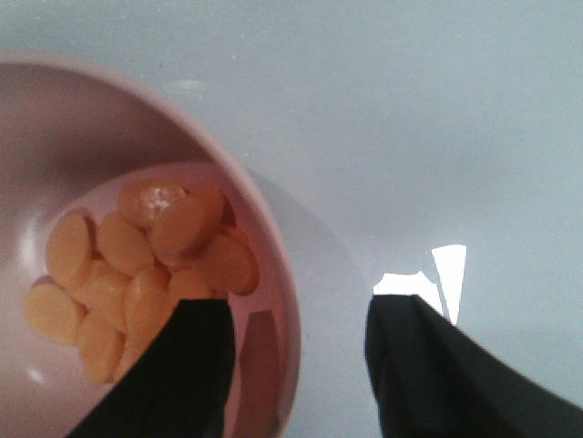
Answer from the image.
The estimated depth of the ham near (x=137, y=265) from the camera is 15.4 centimetres.
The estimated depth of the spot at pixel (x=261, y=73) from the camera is 15.7 centimetres.
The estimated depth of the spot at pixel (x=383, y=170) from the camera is 15.9 centimetres.
